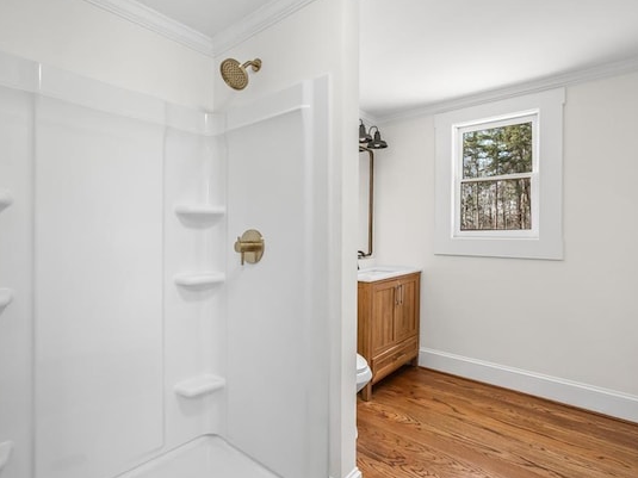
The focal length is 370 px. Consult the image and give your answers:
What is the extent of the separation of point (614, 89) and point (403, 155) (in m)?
1.49

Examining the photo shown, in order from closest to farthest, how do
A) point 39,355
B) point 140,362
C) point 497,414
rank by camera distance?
point 39,355
point 140,362
point 497,414

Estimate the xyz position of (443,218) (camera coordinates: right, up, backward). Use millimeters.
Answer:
(1042, 172, -3189)

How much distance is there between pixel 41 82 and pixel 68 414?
1332 millimetres

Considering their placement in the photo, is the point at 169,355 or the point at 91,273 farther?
the point at 169,355

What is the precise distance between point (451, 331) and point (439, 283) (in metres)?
0.42

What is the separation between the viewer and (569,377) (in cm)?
267

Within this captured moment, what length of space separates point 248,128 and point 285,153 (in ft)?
1.01

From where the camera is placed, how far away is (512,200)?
117 inches

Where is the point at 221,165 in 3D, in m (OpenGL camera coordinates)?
(-0.53, 0.40, -1.98)

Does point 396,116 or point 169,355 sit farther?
point 396,116

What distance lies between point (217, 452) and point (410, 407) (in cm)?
135

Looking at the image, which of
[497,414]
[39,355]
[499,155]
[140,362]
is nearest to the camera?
[39,355]

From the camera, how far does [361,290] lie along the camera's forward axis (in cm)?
263

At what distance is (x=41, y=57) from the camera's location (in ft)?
4.62

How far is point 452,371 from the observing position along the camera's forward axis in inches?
124

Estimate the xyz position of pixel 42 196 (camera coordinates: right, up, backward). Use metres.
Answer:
(-1.08, 0.17, -1.40)

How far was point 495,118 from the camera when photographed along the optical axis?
2986mm

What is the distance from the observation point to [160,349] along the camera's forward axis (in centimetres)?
178

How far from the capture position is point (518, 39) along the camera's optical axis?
214 centimetres

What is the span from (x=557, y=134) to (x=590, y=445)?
1.98m

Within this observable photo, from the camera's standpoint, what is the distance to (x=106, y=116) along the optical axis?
5.21 ft

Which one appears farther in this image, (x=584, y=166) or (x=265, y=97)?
(x=584, y=166)
